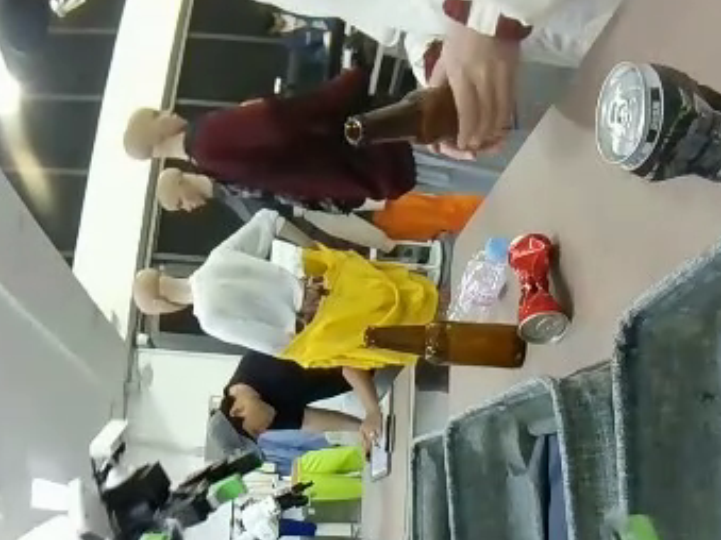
- For this photo, is point (18, 434) or the dark can at (694, 128) closer to the camera?
- The dark can at (694, 128) is closest.
- ok so the red can at (537, 285) and the Can basket at (681, 430), which one is further away from the camera in this shot
- The red can is the more distant one.
- Distance of point (224, 128) from camera < 4.6 meters? Answer yes or no.
- yes
